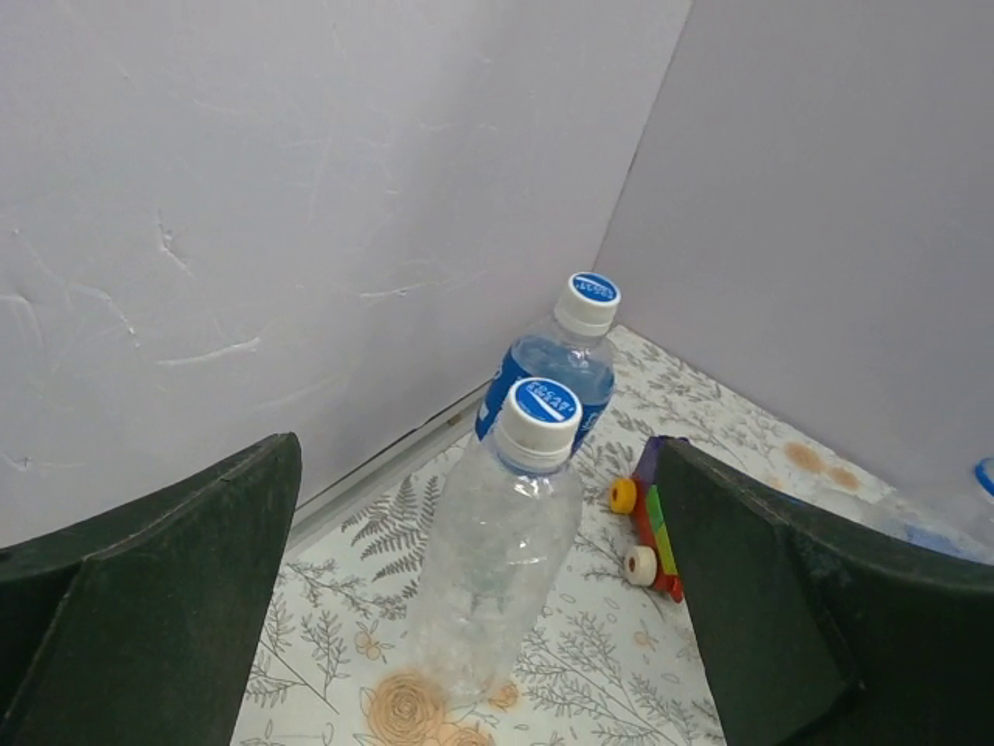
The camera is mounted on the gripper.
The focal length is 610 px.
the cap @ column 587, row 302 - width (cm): 3
